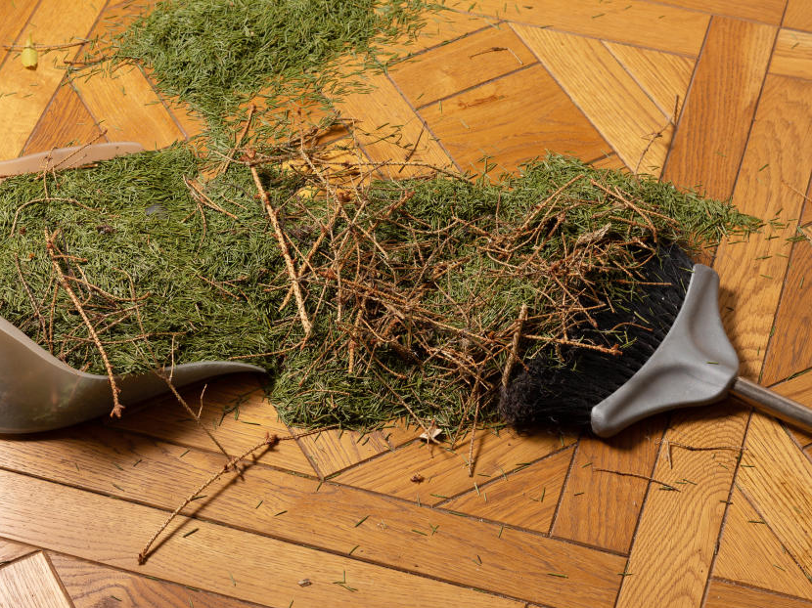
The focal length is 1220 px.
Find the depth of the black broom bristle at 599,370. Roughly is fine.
I'd estimate 42 in.
